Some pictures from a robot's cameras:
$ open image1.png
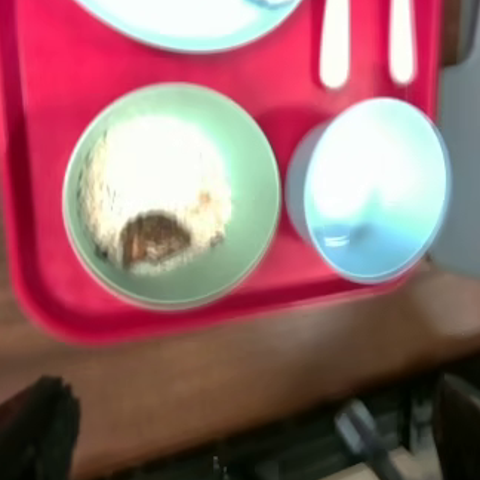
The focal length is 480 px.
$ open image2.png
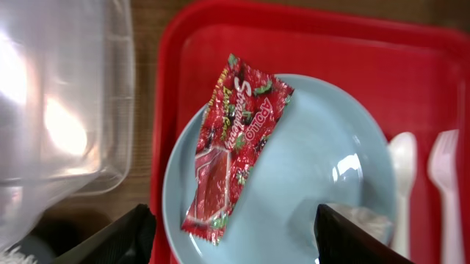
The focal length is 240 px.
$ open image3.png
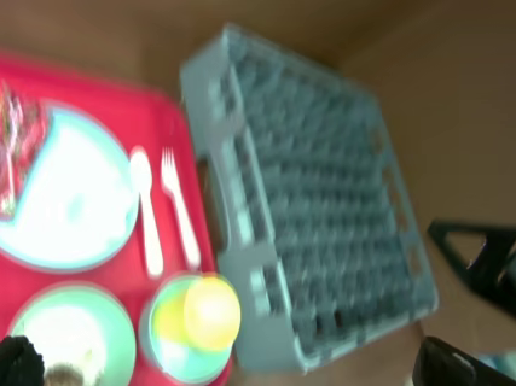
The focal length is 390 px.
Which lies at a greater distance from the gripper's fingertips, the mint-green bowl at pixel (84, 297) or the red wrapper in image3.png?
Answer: red wrapper
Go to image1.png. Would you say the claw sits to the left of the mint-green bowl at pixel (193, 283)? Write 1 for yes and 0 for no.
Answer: 0
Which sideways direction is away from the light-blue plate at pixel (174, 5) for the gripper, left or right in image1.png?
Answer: right
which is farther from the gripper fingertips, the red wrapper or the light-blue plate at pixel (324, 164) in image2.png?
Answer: light-blue plate
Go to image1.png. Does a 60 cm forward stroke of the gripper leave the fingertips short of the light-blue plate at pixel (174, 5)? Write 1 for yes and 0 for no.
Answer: 0
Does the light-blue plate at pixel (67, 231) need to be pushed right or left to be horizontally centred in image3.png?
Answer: right
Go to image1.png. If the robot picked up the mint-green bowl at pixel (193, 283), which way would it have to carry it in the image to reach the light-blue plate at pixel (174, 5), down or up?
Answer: up
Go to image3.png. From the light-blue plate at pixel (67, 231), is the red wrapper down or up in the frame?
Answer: up
